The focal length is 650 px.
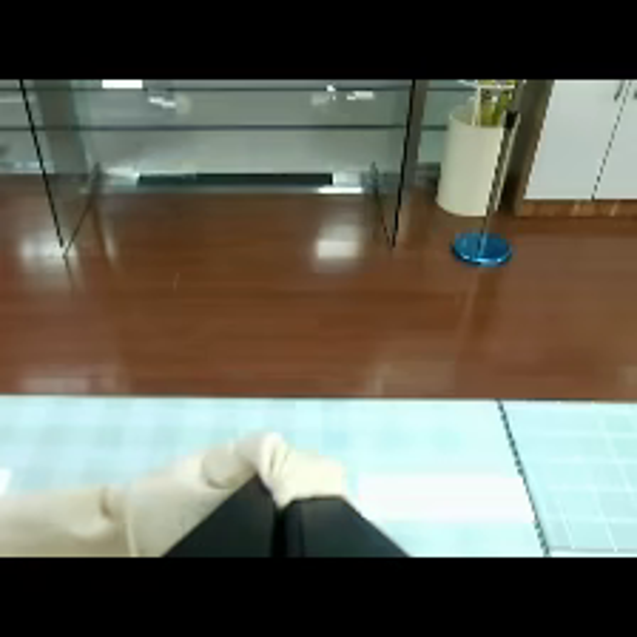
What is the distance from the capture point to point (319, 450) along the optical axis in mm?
892

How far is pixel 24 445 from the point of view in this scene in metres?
0.883
